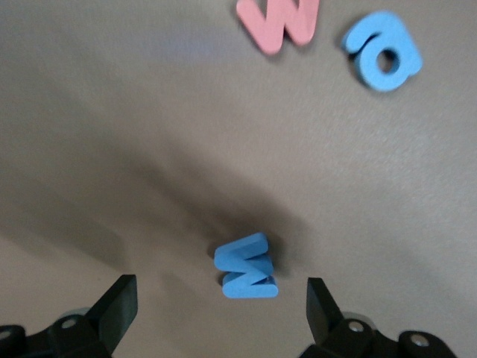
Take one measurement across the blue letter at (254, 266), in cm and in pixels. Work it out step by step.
Actual span ≈ 2.7 cm
Edge pixels: (227, 273), (272, 263)
Span in pixels = √((272 - 227)² + (273 - 263)²) = 46 px
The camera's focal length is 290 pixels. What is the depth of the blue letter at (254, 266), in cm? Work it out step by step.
Depth = focal length × actual span / span in pixels = 290 × 2.7 / 46 = 17.0 cm
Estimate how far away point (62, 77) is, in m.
0.135
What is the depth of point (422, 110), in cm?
13.8
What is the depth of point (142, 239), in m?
0.162
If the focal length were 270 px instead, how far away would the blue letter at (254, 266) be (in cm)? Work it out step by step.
Depth = focal length × actual span / span in pixels = 270 × 2.7 / 46 = 15.8 cm
